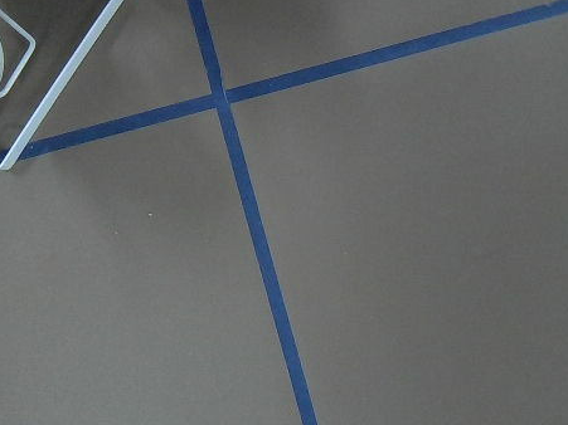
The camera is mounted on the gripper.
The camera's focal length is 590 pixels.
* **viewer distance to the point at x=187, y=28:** 39.0 cm
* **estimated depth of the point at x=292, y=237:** 39.7 cm
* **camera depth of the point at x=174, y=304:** 39.9 cm
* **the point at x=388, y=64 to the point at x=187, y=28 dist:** 13.7 cm
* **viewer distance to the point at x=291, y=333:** 40.1 cm
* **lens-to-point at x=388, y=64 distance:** 39.2 cm
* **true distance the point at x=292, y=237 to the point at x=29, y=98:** 19.6 cm
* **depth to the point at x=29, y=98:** 38.9 cm
